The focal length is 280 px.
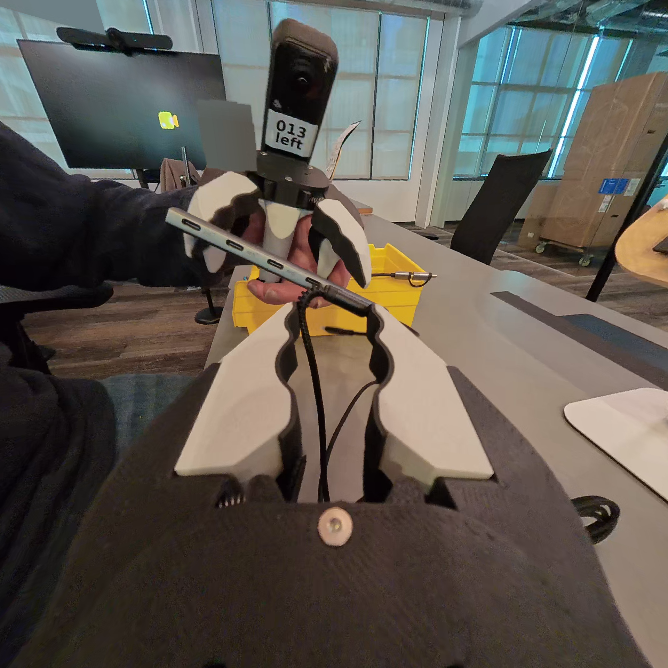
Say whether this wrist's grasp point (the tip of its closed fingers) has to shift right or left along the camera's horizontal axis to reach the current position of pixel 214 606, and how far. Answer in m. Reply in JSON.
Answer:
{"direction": "left", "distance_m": 0.018}

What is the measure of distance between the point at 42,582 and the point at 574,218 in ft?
14.096

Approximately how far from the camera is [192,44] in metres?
3.493

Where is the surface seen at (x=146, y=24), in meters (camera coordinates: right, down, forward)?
(-2.265, -3.737, 3.388)

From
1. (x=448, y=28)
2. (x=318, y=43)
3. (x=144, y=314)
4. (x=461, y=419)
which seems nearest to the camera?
(x=461, y=419)

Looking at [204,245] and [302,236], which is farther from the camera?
[302,236]

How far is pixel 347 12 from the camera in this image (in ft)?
12.591

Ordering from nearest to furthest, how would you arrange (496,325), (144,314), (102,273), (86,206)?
(86,206) < (102,273) < (496,325) < (144,314)

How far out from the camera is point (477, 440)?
69 mm

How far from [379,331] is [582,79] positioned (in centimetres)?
699.1

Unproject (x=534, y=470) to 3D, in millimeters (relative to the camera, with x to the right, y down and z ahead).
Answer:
(45, 31, 63)

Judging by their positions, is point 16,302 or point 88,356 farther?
point 88,356

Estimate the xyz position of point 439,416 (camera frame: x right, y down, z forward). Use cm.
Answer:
(2.8, 2.2, 7.5)

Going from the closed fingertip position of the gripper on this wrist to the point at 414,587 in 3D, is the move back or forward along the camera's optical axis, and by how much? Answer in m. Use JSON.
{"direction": "back", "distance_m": 0.110}

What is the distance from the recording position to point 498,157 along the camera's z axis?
1.270m

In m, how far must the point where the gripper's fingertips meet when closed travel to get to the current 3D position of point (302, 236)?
0.129

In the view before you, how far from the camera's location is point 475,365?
395 mm

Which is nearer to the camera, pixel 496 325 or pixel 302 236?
pixel 302 236

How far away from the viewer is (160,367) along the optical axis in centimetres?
152.0

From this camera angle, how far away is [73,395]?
1.030ft

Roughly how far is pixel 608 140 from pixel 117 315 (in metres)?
4.644

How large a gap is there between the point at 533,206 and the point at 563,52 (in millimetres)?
2789

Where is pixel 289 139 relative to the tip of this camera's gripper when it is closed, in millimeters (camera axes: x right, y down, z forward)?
(-37, -148, 81)

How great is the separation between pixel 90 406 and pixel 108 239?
186mm

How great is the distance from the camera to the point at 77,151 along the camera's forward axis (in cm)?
287.1

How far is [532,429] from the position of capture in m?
0.297

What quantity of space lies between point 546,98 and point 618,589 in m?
6.720
